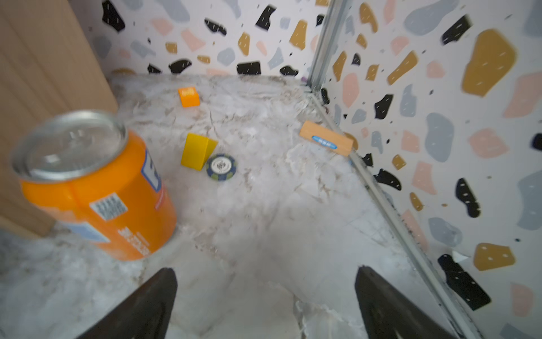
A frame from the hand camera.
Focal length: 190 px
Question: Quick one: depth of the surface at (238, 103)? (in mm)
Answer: about 362 mm

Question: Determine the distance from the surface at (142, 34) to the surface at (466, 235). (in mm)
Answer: about 573 mm

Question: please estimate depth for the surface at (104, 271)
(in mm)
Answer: about 173 mm

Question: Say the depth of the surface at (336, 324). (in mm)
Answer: about 176 mm

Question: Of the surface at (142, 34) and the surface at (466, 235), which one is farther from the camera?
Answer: the surface at (142, 34)

